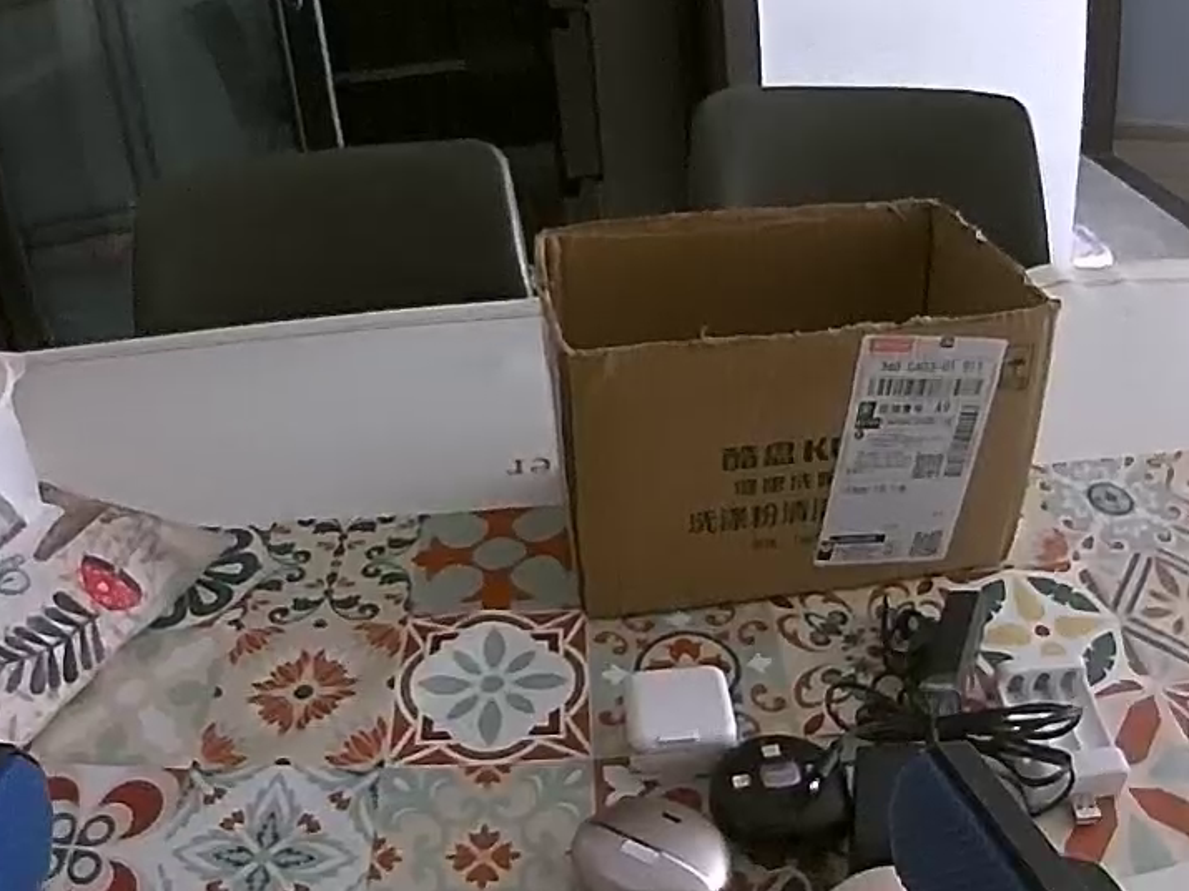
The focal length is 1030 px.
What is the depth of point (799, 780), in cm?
37.6
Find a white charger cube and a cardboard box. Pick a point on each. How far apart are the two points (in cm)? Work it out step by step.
White charger cube: at (680, 708), depth ≈ 41.8 cm
Cardboard box: at (810, 491), depth ≈ 46.2 cm
Gap across the image ≈ 11.5 cm
Depth gap = 46.2 - 41.8 = 4.4 cm
Total distance = √(gap across the image² + depth gap²) = √(11.5² + 4.4²) = 12.3 cm
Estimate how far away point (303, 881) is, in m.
0.40
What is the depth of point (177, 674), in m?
0.52
